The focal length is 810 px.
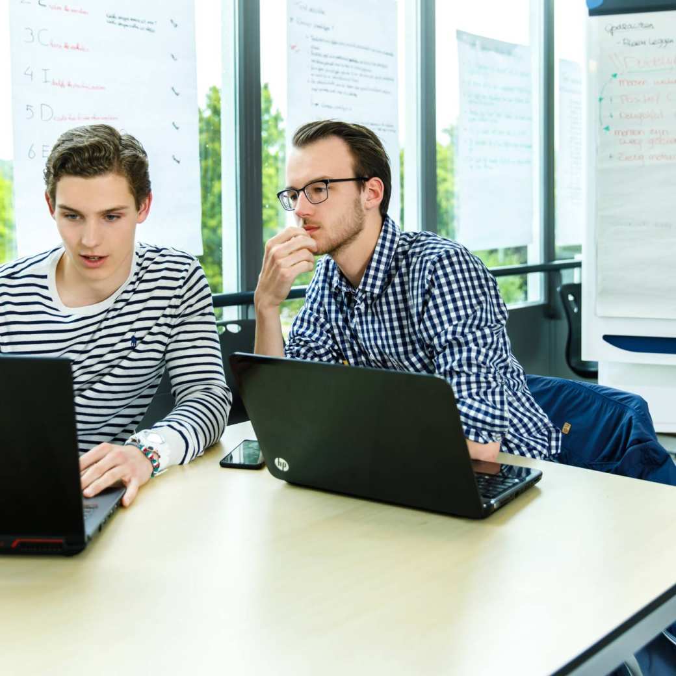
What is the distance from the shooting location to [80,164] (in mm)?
1626

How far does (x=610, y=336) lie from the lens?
347cm

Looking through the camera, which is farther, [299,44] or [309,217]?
[299,44]

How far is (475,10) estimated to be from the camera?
12.4ft

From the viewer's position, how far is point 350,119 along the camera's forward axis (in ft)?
9.96

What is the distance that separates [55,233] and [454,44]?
7.33 ft

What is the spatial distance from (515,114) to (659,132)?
2.95 ft

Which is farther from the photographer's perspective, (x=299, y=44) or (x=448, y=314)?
(x=299, y=44)

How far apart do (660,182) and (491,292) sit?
1.88 meters

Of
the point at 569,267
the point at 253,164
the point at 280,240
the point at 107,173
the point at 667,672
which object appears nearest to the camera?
the point at 667,672

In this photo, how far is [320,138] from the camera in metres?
2.00

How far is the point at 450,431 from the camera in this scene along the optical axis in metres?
1.08

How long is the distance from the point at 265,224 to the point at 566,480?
1701mm

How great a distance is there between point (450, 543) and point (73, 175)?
1.06 metres

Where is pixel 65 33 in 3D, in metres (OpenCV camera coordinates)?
(-0.71, -0.79, 2.11)

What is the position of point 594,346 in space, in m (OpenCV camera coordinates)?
(1.10, 0.04, 3.48)

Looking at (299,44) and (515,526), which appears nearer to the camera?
(515,526)

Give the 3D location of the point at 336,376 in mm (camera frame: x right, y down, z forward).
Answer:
(-2, 54, 1139)

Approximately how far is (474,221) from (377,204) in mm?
1888

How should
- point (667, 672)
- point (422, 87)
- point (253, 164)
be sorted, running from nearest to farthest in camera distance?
point (667, 672)
point (253, 164)
point (422, 87)

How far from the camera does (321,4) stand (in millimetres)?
2873

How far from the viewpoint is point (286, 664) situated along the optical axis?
31.0 inches

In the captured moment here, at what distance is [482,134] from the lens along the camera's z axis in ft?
12.6
